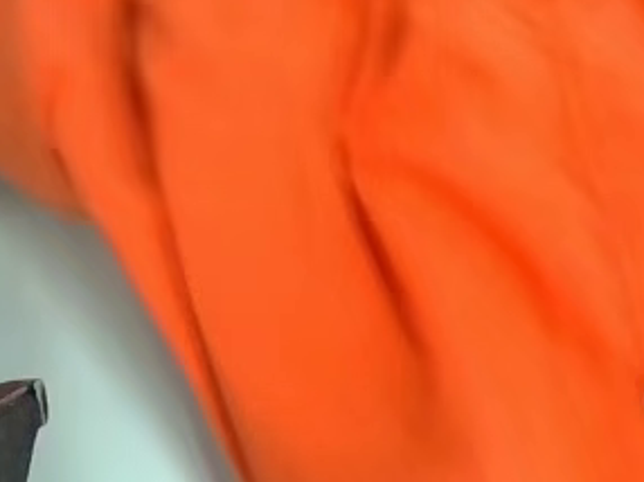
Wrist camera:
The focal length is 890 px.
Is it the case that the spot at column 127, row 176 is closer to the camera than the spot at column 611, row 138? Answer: Yes
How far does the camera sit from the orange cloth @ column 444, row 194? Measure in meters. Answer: Approx. 0.188 m
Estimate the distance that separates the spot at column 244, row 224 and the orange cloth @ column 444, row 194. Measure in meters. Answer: Approx. 0.043 m
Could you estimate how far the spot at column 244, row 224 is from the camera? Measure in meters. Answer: Approx. 0.175 m
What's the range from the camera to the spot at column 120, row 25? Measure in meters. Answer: Approx. 0.186 m
